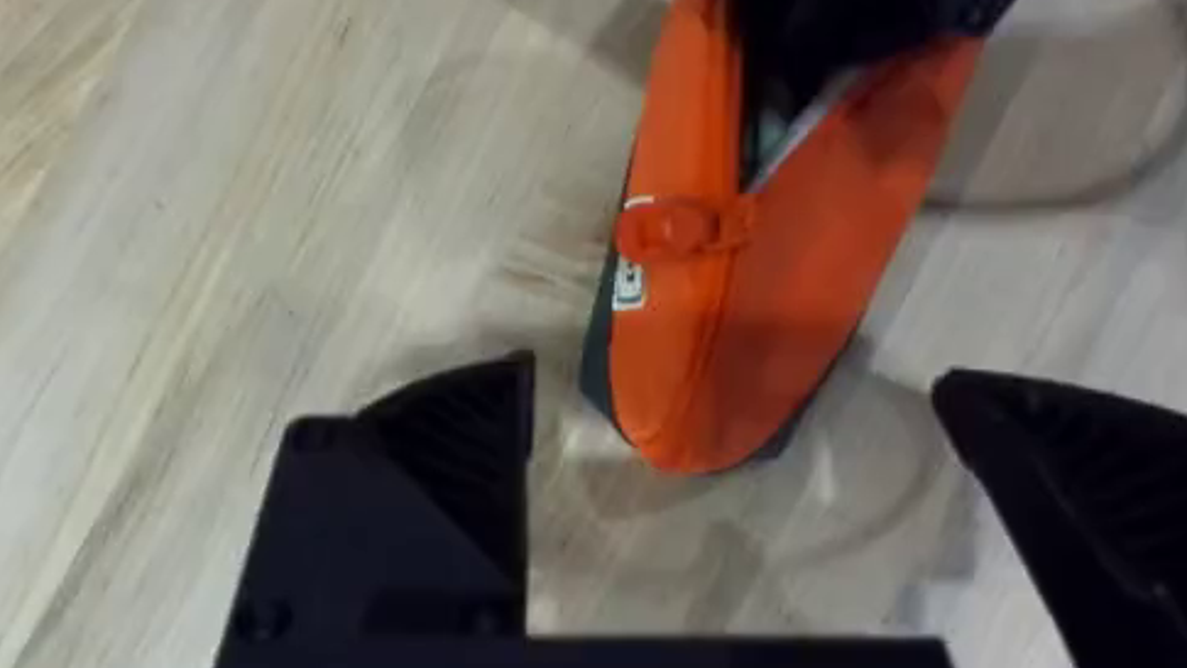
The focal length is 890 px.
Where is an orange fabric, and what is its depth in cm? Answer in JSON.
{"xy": [764, 260], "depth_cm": 25.3}
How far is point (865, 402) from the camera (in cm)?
32.2
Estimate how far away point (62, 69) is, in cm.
36.9
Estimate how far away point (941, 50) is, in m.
0.251
